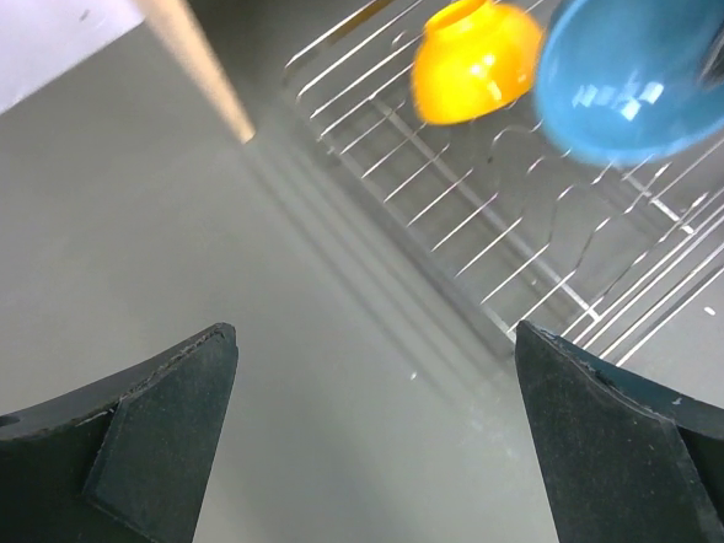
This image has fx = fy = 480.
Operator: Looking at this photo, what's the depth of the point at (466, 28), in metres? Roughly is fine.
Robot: 0.34
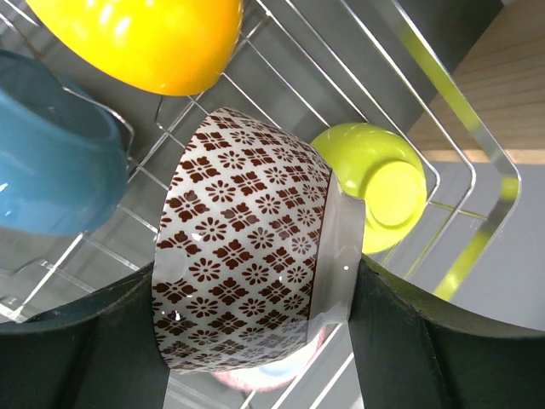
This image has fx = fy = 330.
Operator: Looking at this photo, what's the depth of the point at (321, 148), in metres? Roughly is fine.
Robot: 0.26
